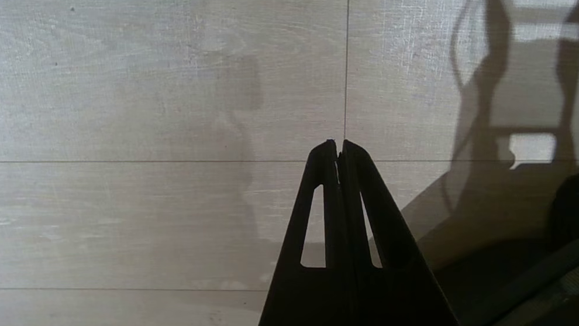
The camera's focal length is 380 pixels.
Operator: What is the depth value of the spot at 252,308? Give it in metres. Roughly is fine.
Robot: 0.55 m
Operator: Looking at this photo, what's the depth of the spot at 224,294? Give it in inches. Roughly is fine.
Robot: 22 in
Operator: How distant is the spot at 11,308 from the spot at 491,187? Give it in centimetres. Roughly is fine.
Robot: 71 cm
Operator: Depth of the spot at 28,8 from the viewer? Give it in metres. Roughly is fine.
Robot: 0.43 m
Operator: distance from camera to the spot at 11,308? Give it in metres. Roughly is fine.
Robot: 0.58 m
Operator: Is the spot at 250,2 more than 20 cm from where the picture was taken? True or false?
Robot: True
